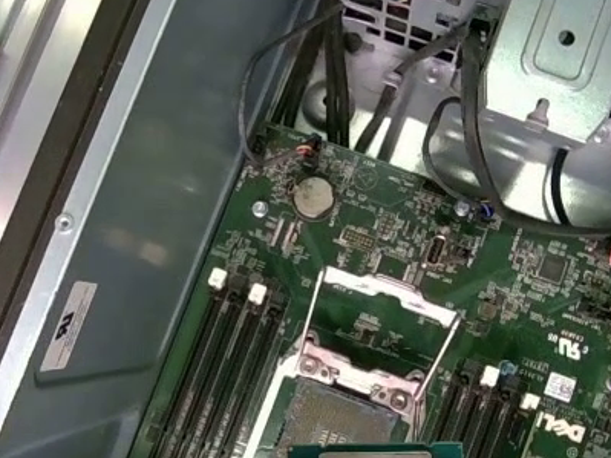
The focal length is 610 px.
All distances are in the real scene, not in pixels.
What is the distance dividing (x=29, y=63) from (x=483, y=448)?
0.327 m

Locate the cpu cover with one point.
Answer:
(391, 293)

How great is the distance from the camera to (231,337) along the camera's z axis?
298mm

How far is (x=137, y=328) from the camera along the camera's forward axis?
0.839 ft

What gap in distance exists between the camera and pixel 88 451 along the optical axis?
0.254 metres

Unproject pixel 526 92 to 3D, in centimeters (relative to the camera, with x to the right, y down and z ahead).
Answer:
(8.2, -5.0, 22.3)

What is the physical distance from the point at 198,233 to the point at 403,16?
142mm

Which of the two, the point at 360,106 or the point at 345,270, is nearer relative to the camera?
the point at 345,270

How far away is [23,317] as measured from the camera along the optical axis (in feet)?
0.514

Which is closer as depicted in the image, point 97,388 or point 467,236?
point 97,388

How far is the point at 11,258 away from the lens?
158 millimetres

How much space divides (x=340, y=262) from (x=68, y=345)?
0.141m

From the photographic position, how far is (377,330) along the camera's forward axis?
0.966 feet

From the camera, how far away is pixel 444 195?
30.0 cm

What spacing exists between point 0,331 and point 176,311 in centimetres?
14.3

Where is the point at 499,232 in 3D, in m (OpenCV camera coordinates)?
(0.097, 0.002, 0.297)

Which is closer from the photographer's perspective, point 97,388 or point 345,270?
point 97,388

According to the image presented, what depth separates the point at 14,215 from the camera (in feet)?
0.527
